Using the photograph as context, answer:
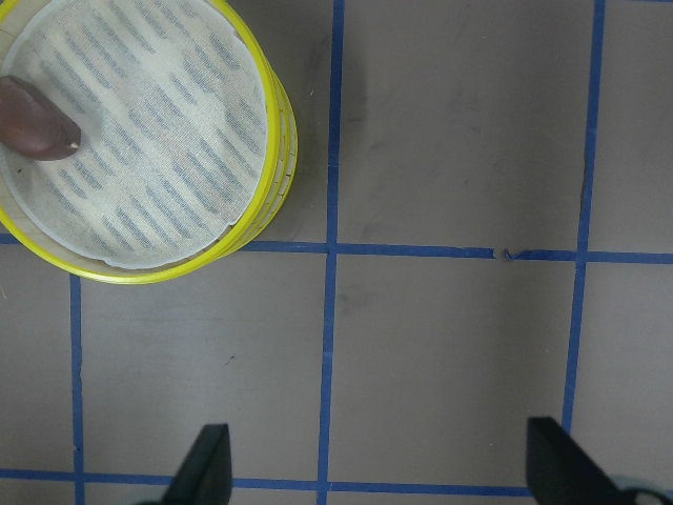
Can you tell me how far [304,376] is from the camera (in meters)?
0.475

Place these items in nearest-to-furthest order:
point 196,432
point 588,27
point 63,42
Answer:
point 63,42, point 588,27, point 196,432

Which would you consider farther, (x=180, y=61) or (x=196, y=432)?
(x=196, y=432)

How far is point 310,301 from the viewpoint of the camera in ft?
1.534

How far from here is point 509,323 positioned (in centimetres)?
47.0

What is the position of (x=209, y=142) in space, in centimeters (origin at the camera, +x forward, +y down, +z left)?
(36.5, -8.0, 10.0)

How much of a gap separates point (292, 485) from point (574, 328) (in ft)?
1.044

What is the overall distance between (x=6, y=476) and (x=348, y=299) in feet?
1.281

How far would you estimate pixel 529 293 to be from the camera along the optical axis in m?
0.466

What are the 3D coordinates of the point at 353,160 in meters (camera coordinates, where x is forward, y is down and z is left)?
(0.453, -0.083, -0.010)

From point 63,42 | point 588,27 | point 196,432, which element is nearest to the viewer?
point 63,42

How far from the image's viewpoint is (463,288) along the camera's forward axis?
1.530ft

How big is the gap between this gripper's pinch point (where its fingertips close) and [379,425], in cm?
34.1

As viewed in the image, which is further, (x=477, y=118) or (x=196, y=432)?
(x=196, y=432)

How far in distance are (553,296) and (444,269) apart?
4.28 inches

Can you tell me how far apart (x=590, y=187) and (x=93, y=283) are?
481 mm

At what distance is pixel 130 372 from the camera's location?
0.475 meters

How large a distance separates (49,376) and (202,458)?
1.444ft

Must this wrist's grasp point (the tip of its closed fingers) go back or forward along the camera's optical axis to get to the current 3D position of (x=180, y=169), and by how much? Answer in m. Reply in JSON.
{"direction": "forward", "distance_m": 0.208}

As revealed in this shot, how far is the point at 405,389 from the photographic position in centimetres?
47.6

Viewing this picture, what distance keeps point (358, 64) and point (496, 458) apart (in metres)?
0.404

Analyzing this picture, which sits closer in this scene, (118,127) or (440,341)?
(118,127)

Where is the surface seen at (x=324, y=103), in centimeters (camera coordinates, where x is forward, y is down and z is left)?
(44.8, -13.4, 1.7)

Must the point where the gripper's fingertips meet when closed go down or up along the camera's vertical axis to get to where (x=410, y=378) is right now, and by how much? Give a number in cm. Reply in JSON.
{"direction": "down", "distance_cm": 6.6}

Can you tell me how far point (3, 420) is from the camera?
480 mm

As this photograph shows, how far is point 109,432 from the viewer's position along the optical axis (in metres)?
0.481

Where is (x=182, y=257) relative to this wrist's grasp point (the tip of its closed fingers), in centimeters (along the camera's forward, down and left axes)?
(21.0, -5.4, 13.3)
